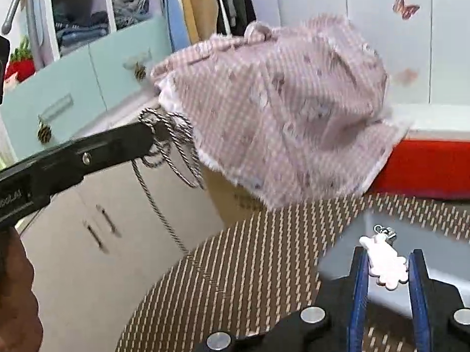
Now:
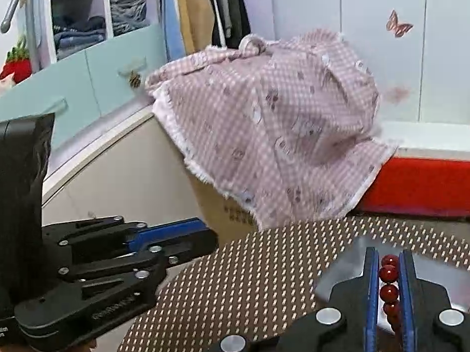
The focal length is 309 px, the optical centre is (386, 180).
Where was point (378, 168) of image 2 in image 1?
[389, 150]
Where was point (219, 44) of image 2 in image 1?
[223, 32]
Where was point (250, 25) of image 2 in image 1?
[255, 12]
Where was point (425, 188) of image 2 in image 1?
[437, 170]
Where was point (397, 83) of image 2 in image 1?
[407, 65]
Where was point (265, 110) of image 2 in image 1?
[272, 94]
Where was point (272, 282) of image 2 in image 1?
[276, 263]
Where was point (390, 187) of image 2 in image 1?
[401, 169]
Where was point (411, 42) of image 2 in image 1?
[418, 24]
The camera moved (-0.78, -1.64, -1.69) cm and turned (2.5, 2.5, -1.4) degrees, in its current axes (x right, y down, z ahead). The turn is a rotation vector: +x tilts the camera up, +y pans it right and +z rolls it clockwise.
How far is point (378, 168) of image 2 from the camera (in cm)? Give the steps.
In image 1: (389, 150)
Lens distortion: small
With the camera's turn undone = (389, 150) rotated by (-2.5, -2.5, 1.4) degrees = (376, 163)
Disparity in y = 163 - 168 = -5 px, too small to triangulate
Depth by eye ~ 130.4 cm
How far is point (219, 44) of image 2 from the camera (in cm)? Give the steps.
In image 1: (223, 32)
Lens distortion: too large to triangulate
Depth by eye ~ 108.7 cm
